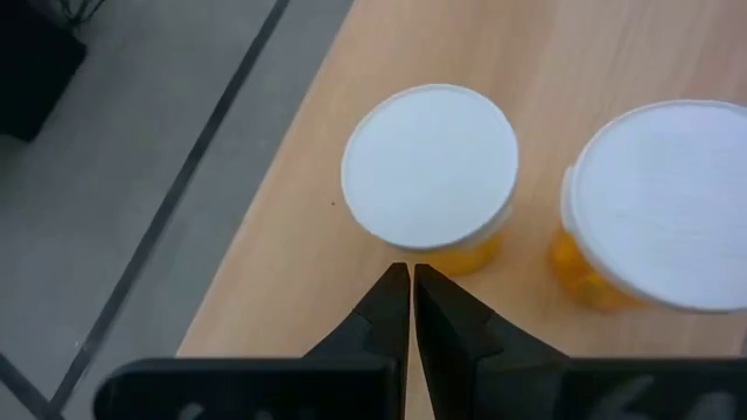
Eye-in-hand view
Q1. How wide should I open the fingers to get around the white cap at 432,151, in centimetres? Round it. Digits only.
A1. 4

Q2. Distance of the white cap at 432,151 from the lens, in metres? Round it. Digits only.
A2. 0.09

